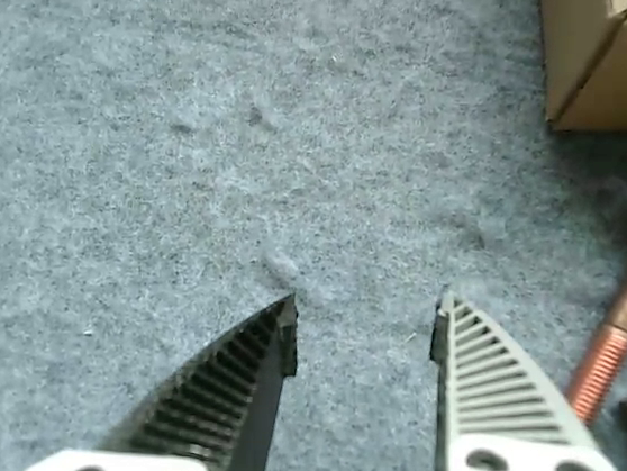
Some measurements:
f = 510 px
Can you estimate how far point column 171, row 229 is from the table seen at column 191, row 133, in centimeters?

3.7 cm

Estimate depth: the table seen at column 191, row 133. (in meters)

0.185 m

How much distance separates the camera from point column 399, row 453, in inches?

5.6 in

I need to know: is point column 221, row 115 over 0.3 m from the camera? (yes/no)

no

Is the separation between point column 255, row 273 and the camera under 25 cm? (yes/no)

yes

